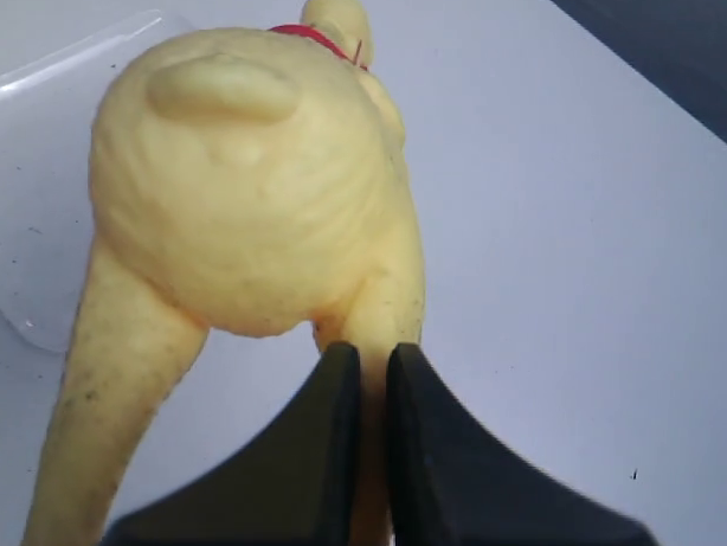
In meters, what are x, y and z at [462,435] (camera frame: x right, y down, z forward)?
(0.014, 0.022, 0.081)

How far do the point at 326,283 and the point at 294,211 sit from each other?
1.8cm

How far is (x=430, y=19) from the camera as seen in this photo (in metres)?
0.56

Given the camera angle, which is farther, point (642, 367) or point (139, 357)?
point (642, 367)

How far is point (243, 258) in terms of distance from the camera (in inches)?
4.56

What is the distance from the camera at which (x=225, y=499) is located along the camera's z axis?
62 mm

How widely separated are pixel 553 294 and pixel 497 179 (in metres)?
0.11

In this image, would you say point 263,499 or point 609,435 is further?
point 609,435

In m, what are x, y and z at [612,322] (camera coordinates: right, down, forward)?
(0.194, 0.039, 0.459)

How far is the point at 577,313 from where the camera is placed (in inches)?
18.06

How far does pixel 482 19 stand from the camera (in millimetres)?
564

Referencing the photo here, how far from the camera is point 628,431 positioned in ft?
1.41

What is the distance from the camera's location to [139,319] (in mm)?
122

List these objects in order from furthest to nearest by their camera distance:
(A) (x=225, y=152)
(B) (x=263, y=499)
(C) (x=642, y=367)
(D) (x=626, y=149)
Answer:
1. (D) (x=626, y=149)
2. (C) (x=642, y=367)
3. (A) (x=225, y=152)
4. (B) (x=263, y=499)

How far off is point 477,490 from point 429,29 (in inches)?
21.73

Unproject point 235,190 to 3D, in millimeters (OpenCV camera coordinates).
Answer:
(-25, -16, 111)

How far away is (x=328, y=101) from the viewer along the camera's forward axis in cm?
11.7

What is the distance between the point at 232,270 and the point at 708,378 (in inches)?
17.65

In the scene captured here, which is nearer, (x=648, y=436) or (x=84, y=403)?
(x=84, y=403)

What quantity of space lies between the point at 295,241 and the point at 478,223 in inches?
14.98

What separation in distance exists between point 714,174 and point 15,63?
0.60 m

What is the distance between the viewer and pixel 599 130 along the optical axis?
20.85 inches

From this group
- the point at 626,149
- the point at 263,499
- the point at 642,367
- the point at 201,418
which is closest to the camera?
the point at 263,499
